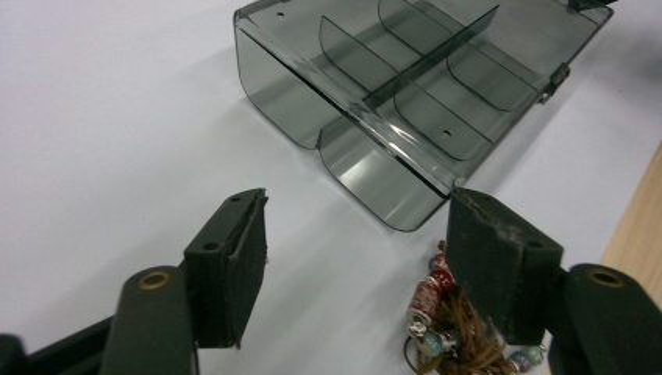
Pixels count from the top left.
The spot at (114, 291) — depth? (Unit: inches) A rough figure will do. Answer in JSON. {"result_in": 5}
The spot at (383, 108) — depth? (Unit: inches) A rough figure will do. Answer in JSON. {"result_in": 7}
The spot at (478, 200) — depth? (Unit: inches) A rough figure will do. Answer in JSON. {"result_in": 4}
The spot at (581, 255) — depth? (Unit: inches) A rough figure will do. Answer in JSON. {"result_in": 7}
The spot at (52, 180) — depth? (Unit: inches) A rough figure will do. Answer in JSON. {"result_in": 6}
